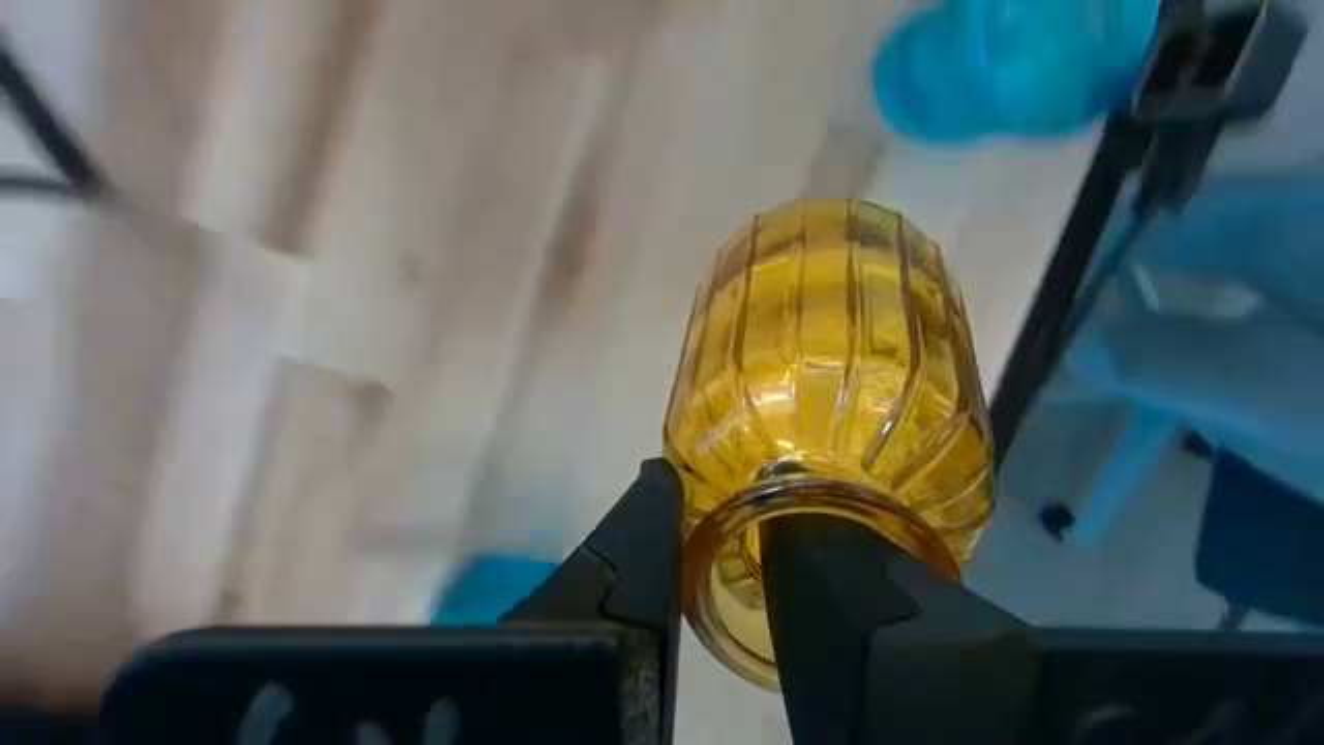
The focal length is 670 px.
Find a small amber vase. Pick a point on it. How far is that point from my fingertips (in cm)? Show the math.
Where the fingertips would meet: at (728, 495), depth ≈ 11.0 cm
Small amber vase: at (830, 412), depth ≈ 9.7 cm
Forward = object depth - fingertip depth = 9.7 - 11.0 = -1.3 cm
Right of the fingertips ≈ 1.4 cm
Down from the fingertips ≈ -1.4 cm
Total distance = √(forward² + right² + down²) = √((-1.3)² + 1.4² + (-1.4)²) = 2.4 cm
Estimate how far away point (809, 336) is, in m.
0.104
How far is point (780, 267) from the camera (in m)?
0.122
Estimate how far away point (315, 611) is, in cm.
29.0
